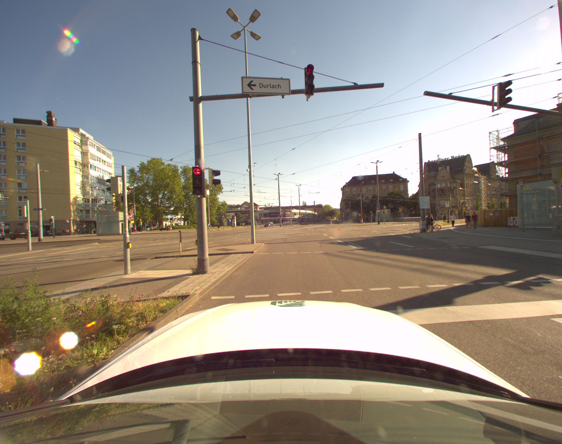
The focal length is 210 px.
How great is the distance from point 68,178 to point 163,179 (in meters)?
17.8

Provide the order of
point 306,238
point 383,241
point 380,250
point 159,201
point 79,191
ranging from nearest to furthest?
point 380,250 → point 383,241 → point 306,238 → point 79,191 → point 159,201

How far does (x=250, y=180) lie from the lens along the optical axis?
13.8m

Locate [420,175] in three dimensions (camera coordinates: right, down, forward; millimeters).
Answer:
(14340, -4740, 22248)

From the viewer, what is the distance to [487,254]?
9260 mm

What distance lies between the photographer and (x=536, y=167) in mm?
24715

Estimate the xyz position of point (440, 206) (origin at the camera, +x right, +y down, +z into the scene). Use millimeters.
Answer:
(59130, -5179, 79683)

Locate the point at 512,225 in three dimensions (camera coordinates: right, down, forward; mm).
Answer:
(25500, 497, 23596)

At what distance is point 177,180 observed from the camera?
55419 millimetres

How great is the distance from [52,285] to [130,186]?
199 feet

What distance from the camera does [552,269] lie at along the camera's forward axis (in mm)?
6356

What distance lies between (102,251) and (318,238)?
50.4 ft

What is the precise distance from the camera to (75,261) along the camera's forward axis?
388 inches

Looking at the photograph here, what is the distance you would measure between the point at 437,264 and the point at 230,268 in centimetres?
698

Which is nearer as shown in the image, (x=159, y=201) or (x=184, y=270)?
(x=184, y=270)

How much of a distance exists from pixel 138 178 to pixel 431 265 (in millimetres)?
69280

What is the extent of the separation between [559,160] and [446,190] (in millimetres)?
63000

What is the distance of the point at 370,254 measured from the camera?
9.48 meters

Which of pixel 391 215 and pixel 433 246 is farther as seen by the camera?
pixel 391 215

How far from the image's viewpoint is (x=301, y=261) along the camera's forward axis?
8.13m

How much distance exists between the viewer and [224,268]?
22.9 feet

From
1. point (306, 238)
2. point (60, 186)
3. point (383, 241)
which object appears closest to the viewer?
point (383, 241)

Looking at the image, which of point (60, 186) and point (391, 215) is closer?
point (60, 186)
